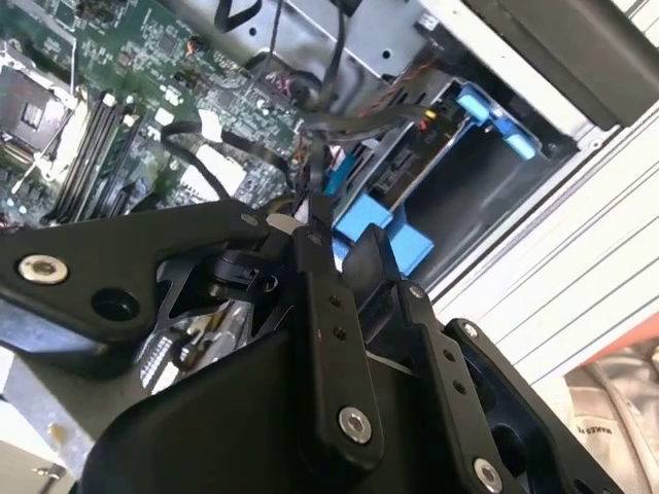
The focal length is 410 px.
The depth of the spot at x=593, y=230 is 15 in.
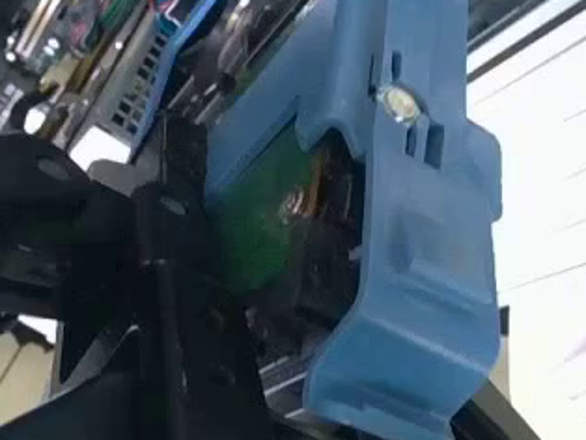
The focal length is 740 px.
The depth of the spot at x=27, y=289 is 4 in.
